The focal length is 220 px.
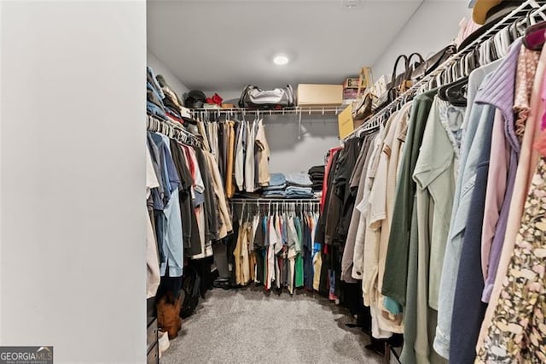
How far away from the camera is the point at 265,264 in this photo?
2199 millimetres

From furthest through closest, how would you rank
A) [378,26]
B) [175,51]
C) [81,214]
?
[175,51] > [378,26] > [81,214]

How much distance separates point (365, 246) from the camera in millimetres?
933

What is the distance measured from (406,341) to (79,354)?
855 millimetres

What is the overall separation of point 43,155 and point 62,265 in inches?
7.8

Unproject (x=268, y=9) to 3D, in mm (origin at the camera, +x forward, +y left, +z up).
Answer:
(1506, 33, 1197)

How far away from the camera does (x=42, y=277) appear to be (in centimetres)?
36

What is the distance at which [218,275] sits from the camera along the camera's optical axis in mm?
2475

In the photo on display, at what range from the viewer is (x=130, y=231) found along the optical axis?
60 cm

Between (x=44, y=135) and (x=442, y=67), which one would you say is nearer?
(x=44, y=135)

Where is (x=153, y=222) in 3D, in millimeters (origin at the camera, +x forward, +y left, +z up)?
(1183, 651, -222)

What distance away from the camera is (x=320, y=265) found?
210cm

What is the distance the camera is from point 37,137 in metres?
0.36

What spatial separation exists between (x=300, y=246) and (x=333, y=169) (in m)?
0.90

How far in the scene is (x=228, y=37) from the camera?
5.82 feet

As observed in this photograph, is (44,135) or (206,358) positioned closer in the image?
(44,135)

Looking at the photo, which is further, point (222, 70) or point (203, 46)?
point (222, 70)

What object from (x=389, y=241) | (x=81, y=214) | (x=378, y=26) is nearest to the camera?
(x=81, y=214)

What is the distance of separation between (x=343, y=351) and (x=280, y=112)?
2.21 m

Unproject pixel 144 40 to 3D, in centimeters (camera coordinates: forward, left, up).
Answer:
(67, 40, 44)

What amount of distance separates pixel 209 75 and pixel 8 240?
96.0 inches

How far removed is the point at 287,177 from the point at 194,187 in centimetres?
119

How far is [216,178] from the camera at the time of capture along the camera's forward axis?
1961mm
